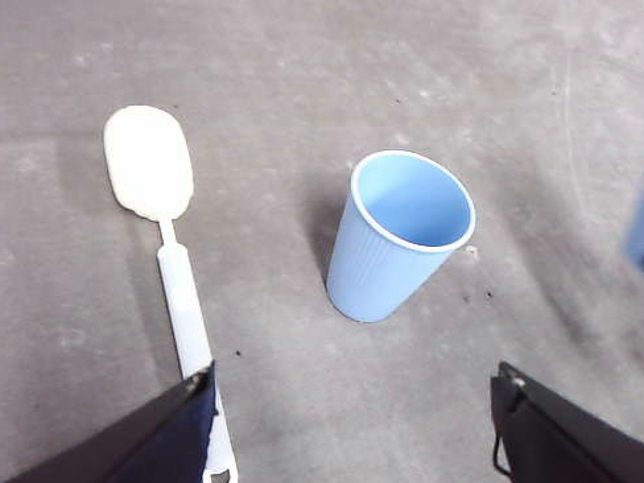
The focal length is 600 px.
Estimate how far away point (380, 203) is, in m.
0.436
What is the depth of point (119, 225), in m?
0.431
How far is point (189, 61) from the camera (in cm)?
56.9
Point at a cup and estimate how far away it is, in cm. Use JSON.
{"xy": [408, 214], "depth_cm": 44.1}
